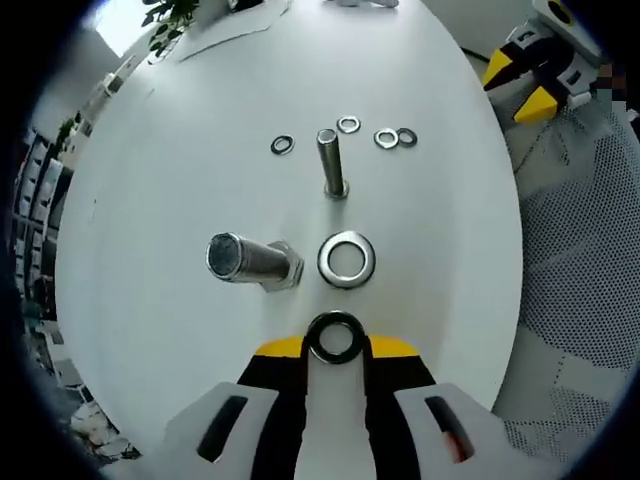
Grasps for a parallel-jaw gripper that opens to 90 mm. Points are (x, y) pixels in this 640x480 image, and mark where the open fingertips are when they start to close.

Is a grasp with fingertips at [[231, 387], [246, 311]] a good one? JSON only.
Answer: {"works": false, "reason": "misses"}

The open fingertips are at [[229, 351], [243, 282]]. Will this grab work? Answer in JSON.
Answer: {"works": false, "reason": "finger_hits_object"}

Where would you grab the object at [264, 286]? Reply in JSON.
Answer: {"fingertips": [[229, 230], [280, 304]]}

